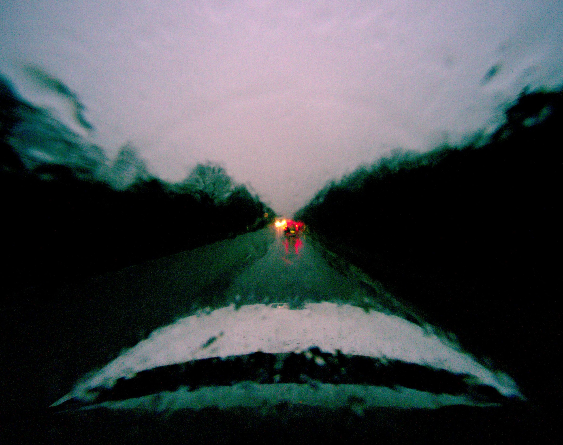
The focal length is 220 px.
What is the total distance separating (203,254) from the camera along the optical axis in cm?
1097

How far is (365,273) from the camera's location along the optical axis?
641 cm

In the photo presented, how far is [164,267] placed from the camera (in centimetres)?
781

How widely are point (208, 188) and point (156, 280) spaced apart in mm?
30977

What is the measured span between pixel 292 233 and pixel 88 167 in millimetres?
16775

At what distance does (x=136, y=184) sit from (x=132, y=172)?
791 millimetres

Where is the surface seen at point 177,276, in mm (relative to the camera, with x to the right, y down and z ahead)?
(-3035, 1551, 6388)

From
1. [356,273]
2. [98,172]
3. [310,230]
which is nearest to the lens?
[356,273]

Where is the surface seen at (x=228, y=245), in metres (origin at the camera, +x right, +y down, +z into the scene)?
(-3.51, 1.50, 14.34)

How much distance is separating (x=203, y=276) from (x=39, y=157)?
1127 cm

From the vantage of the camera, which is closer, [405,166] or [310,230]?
[405,166]

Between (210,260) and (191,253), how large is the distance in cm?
251

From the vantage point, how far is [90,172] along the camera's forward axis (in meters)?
12.2

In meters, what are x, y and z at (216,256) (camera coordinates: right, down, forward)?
(-3.05, 1.57, 10.20)

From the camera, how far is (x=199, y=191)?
28.5 m

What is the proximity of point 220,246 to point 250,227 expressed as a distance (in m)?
21.1

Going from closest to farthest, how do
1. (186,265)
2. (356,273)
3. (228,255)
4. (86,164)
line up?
(356,273)
(186,265)
(228,255)
(86,164)

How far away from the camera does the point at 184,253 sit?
11278mm

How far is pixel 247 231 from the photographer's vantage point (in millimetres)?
34695

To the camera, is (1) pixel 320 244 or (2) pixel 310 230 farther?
(2) pixel 310 230

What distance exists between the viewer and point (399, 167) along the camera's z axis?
606 inches

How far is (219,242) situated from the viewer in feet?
59.6
